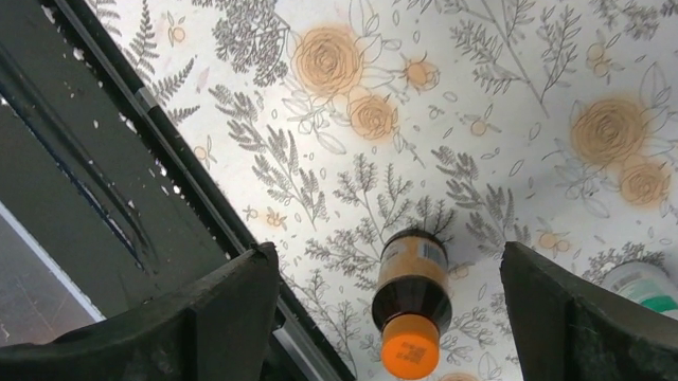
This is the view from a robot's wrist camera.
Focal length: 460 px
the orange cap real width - 2.7 cm
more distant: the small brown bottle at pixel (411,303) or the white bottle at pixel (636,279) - the white bottle
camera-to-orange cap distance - 22.0 cm
